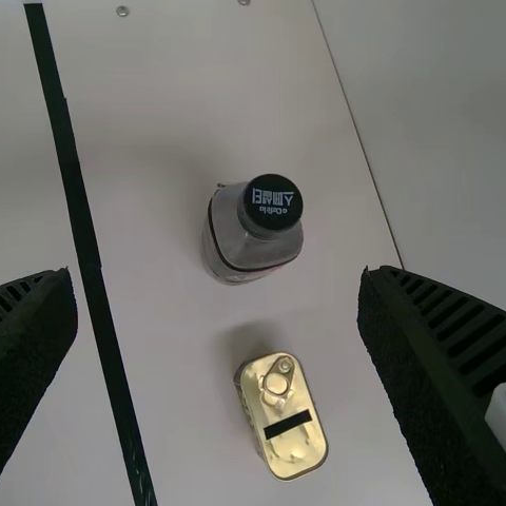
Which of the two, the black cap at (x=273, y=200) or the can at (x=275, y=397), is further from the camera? The can is the more distant one.
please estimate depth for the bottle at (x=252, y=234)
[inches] I'd say 10.5 inches.
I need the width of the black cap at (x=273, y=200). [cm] About 3.8 centimetres, judging by the image.
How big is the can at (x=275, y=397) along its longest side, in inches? Best guess, 3.9 inches.
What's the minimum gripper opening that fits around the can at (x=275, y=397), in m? 0.056 metres, roughly.
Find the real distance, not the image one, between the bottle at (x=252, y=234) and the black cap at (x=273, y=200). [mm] 26 millimetres
